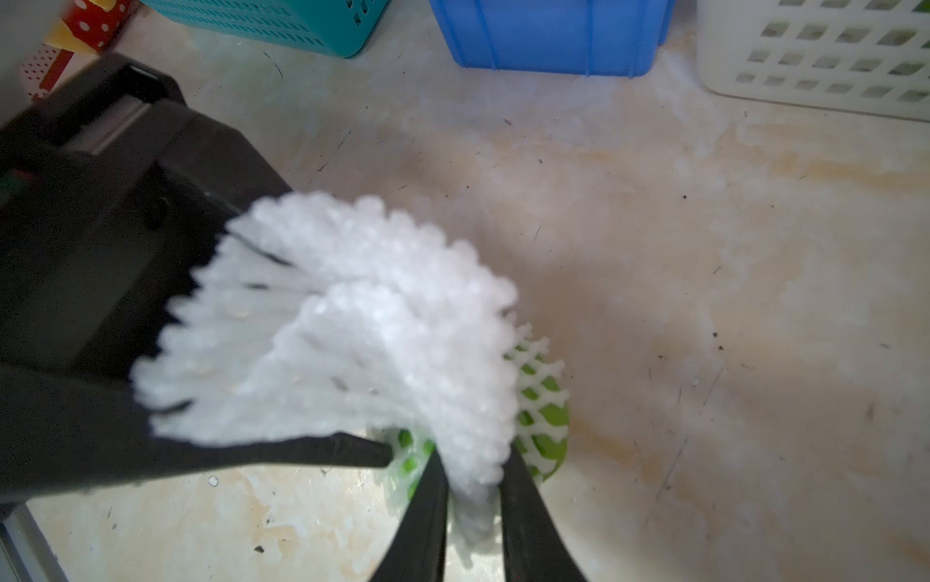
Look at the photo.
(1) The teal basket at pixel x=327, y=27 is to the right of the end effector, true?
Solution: No.
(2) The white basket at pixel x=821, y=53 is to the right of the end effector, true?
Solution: Yes.
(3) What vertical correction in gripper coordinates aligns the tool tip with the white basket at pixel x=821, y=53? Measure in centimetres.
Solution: up: 10.6
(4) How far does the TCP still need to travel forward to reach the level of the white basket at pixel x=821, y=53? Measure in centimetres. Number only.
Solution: 8.4
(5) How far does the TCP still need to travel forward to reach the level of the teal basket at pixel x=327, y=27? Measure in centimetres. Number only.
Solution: 20.8
